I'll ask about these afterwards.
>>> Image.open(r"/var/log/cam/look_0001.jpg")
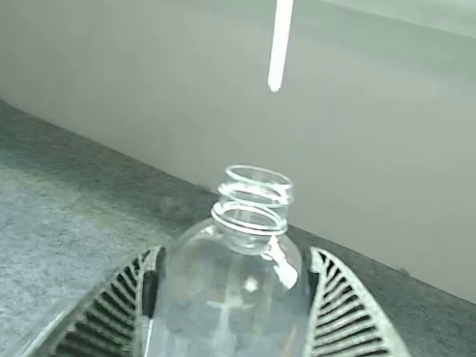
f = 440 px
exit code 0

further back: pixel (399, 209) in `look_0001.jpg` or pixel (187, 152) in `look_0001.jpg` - pixel (187, 152) in `look_0001.jpg`
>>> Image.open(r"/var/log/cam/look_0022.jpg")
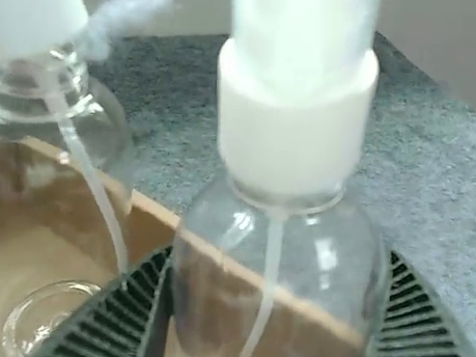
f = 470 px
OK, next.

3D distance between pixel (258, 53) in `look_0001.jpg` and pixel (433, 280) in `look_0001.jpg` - 303 millimetres
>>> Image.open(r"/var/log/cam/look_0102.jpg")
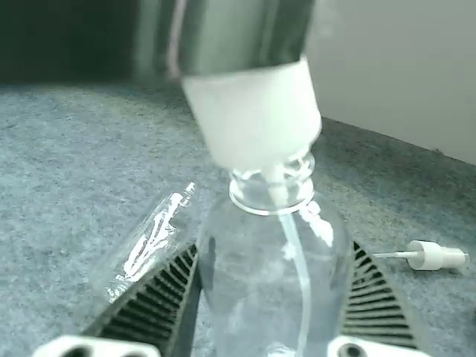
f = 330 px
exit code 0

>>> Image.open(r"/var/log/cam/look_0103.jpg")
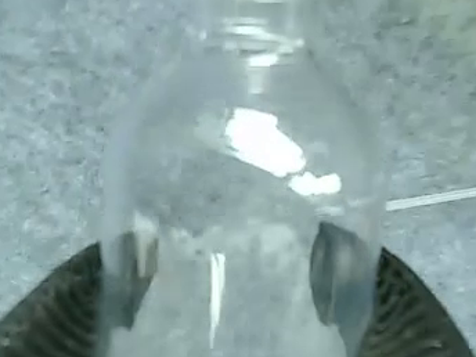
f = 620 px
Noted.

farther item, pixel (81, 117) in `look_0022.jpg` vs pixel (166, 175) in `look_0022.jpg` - pixel (166, 175) in `look_0022.jpg`
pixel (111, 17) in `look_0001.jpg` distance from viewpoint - 539 millimetres
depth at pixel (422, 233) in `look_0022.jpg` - 236 millimetres
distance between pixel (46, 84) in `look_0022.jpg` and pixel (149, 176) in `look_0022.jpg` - 148 millimetres
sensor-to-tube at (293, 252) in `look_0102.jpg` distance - 89 millimetres
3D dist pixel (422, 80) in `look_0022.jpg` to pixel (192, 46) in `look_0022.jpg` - 186 millimetres
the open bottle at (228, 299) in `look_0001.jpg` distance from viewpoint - 107 millimetres
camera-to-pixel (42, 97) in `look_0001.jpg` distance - 623 millimetres
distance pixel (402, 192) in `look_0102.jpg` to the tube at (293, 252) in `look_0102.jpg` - 305 millimetres
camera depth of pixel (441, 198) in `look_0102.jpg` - 351 millimetres
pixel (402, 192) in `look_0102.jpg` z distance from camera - 354 millimetres
